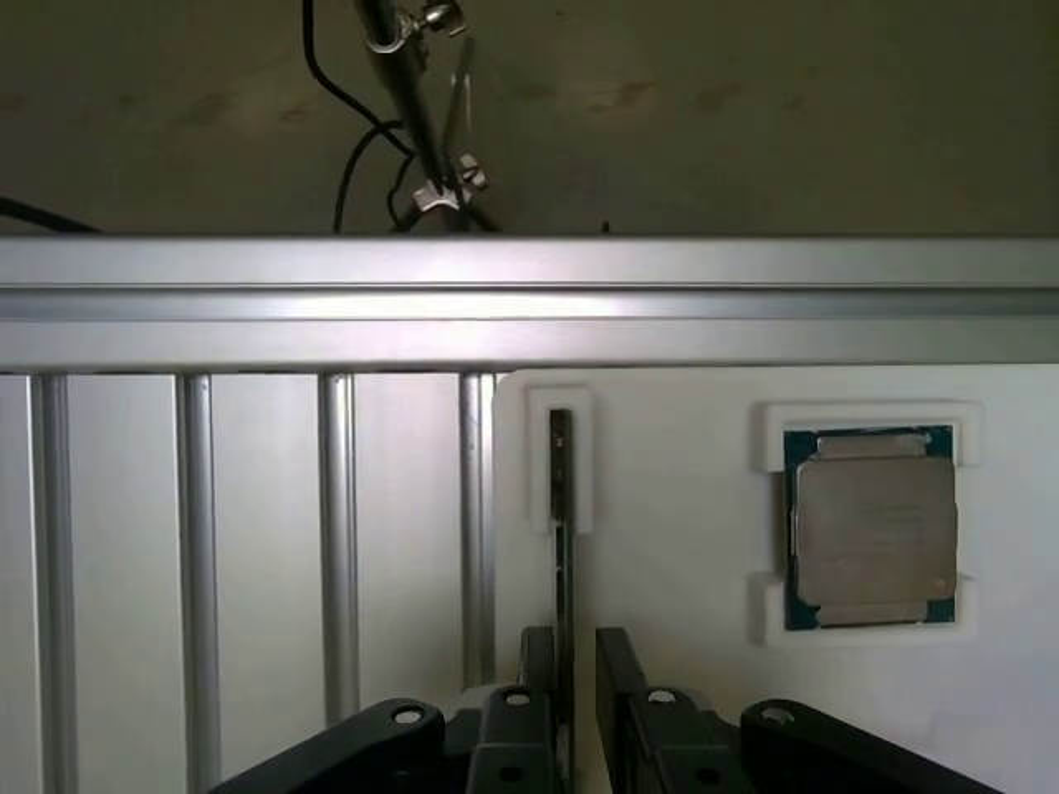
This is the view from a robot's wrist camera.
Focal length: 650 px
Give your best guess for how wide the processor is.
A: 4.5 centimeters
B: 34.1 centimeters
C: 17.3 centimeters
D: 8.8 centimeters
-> A: 4.5 centimeters
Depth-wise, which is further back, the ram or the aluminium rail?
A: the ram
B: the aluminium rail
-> B: the aluminium rail
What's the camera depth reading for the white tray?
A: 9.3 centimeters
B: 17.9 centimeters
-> B: 17.9 centimeters
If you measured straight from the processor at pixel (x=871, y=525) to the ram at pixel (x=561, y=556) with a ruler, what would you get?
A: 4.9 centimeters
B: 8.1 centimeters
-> B: 8.1 centimeters
